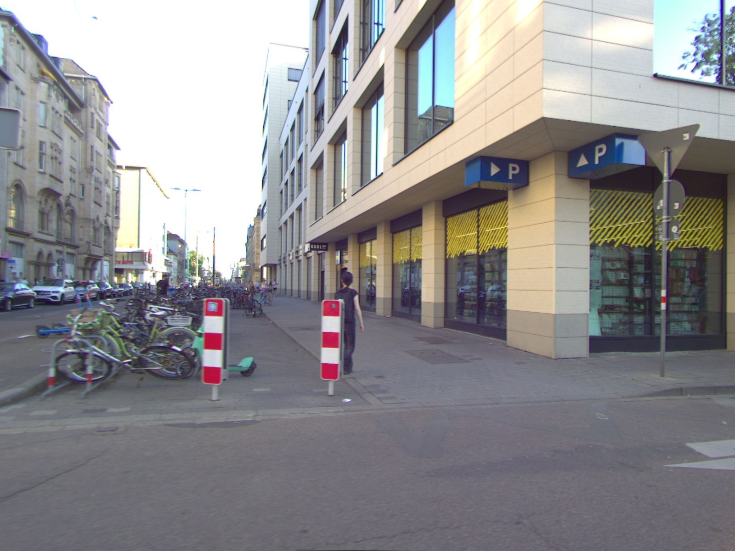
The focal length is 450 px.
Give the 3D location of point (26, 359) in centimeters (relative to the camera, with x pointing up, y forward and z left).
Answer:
(-125, 684, 529)

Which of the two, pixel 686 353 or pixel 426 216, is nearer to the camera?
pixel 686 353

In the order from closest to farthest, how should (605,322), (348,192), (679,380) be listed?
(679,380) < (348,192) < (605,322)

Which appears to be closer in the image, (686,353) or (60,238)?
(686,353)

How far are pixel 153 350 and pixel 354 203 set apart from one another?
12.0m

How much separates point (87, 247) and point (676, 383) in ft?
191

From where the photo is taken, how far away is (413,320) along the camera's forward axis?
15069 mm

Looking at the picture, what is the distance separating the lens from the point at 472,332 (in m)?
11.7

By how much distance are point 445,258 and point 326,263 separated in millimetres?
15245

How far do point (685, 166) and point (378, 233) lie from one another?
1064 centimetres

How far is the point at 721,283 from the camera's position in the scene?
10400mm

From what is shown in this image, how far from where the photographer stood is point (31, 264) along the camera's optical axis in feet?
127

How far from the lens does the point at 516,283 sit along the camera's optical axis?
9.71 meters

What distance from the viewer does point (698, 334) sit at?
1025 cm

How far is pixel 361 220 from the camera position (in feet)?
62.8

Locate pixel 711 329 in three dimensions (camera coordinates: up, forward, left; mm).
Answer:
(-1180, 10543, -7828)

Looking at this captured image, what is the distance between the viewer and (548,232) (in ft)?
28.7

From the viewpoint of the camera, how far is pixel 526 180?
940 cm

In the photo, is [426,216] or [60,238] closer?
[426,216]

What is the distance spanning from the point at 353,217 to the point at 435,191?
18.9 ft

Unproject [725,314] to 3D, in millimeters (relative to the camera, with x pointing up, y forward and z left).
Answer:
(-843, 10365, -8002)

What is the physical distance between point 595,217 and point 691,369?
335 centimetres

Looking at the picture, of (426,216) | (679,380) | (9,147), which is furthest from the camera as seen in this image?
(426,216)
